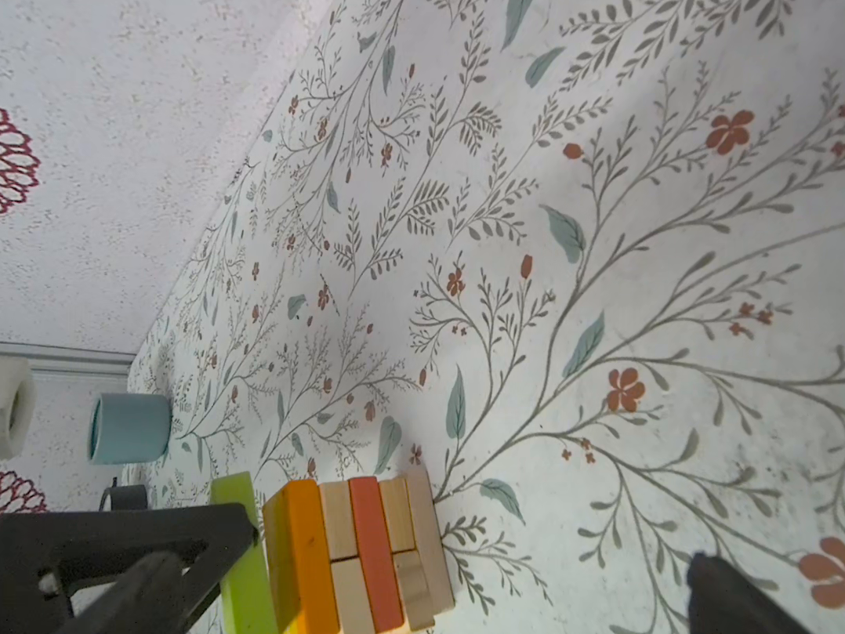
(1) What's the sideways correction so the jaws line up with the orange block at (366, 501)? (Unit: millimeters) Return JSON. Positive means right.
Solution: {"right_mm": -30}
(2) From the wrist camera view, how far is the green block at (251, 631) from the fingertips? (Unit: millimeters) Return JSON.
Solution: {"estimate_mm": 141}
(3) Going 90 mm along the direction the fingers point: short of the orange block at (366, 501) still? Return JSON.
Solution: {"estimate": true}
